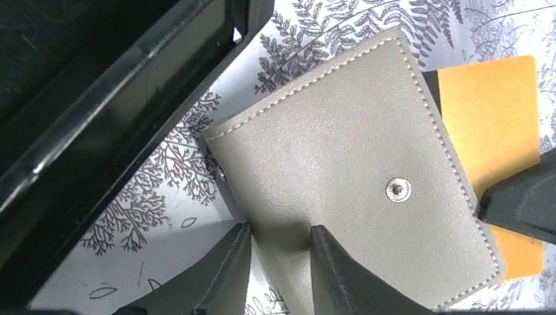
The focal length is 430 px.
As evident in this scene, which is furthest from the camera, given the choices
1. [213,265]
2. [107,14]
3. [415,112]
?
[415,112]

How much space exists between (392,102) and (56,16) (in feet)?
0.34

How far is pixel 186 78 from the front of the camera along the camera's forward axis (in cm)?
10.4

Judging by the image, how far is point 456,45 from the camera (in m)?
0.24

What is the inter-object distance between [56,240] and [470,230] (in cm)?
13.3

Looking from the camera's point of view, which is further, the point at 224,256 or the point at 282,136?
the point at 282,136

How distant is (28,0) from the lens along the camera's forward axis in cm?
11.2

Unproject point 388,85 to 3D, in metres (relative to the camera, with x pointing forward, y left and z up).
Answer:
(0.146, -0.038, 0.024)

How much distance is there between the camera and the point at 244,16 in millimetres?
110

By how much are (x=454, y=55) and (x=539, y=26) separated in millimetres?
128

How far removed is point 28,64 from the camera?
112mm

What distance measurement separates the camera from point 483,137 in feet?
0.50

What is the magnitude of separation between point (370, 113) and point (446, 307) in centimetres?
7.7

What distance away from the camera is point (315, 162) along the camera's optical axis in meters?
0.14

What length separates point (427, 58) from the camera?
0.23 m

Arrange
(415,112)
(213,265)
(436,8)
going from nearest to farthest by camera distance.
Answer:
(213,265) < (415,112) < (436,8)

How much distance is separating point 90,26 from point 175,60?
0.04 m

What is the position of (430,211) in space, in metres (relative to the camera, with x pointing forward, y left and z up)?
(0.150, -0.055, -0.019)

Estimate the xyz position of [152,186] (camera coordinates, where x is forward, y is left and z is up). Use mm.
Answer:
(132, 39, -9)

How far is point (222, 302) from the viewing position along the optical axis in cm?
8.4

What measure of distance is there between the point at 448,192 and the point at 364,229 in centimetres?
3.3

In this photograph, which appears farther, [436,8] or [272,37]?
[436,8]
